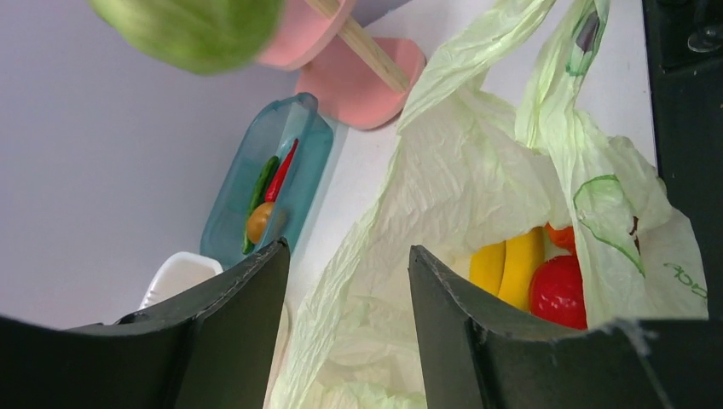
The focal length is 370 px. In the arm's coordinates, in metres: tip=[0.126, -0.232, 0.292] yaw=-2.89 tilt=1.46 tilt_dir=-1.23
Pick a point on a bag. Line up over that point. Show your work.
Bag: pixel (500, 170)
Going straight down, the gripper lands at: (550, 350)
Error right in the picture ≈ 0.037 m (measured parallel to the ground, though from here the point appears left of the landing spot)
Error up in the picture ≈ 0.087 m
Picture right, in the arm's axes = (cos(yaw), sin(yaw)) = (cos(-2.89), sin(-2.89)) = (-0.969, -0.249)
Picture up, in the arm's axes = (-sin(yaw), cos(yaw)) = (0.249, -0.969)
Move = error right × picture right + error up × picture up = 0.037 × (-0.969, -0.249) + 0.087 × (0.249, -0.969) = (-0.014, -0.094) m
Target = tip + move = (0.126, -0.232) + (-0.014, -0.094) = (0.112, -0.326) m
Length of the move = √((-0.014)² + (-0.094)²) = 0.095 m
Already lined up (within 0.02 m)? 0.095 ≥ 0.02, so no
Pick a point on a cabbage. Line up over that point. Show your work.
Cabbage: pixel (204, 36)
Going straight down, the gripper lands at: (550, 350)
Error right in the picture ≈ -0.026 m
Error up in the picture ≈ 0.087 m
Picture right, in the arm's axes = (cos(yaw), sin(yaw)) = (cos(-2.89), sin(-2.89)) = (-0.969, -0.249)
Picture up, in the arm's axes = (-sin(yaw), cos(yaw)) = (0.249, -0.969)
Move = error right × picture right + error up × picture up = -0.026 × (-0.969, -0.249) + 0.087 × (0.249, -0.969) = (0.047, -0.078) m
Target = tip + move = (0.126, -0.232) + (0.047, -0.078) = (0.173, -0.310) m
Length of the move = √(0.047² + (-0.078)²) = 0.091 m
Already lined up (within 0.02 m)? 0.091 ≥ 0.02, so no
